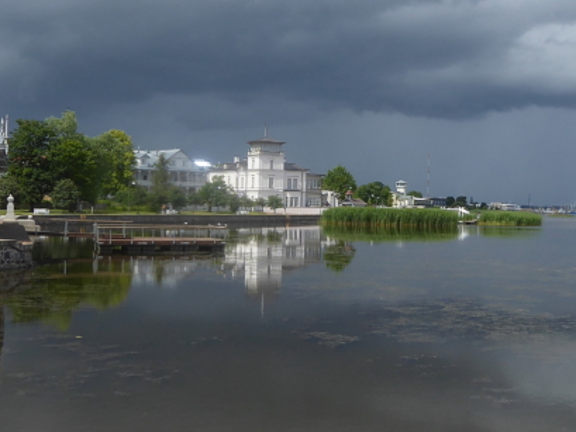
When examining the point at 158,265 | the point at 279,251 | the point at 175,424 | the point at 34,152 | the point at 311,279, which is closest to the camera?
the point at 175,424

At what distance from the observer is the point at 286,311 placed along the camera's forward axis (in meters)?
17.5

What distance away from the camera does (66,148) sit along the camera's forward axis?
61.8 meters

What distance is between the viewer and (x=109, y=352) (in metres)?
12.4

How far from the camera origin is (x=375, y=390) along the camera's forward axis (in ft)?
33.8

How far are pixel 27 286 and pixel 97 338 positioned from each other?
8347 millimetres

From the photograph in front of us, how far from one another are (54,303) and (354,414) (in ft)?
35.7

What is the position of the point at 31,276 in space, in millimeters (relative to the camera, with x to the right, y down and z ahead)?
(-8168, 1934, 23614)

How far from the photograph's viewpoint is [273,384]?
10532 mm

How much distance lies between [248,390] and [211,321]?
5.88 m

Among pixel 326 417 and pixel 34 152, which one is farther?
pixel 34 152

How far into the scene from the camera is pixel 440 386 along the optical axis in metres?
10.7

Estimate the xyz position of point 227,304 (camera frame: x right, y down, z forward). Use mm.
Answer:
(-1515, 2224, 18615)

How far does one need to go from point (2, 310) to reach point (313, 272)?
1344 cm

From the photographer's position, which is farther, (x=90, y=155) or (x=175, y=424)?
(x=90, y=155)

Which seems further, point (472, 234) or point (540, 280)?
point (472, 234)

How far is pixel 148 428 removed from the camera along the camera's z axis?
330 inches

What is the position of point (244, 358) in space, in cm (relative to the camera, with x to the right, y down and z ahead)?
(-72, 236, 1228)

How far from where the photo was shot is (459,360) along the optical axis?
12390 mm

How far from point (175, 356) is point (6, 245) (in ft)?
47.9

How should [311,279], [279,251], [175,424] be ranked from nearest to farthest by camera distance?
[175,424]
[311,279]
[279,251]

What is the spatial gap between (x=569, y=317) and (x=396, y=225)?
55.7 meters

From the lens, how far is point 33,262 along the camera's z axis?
2764cm
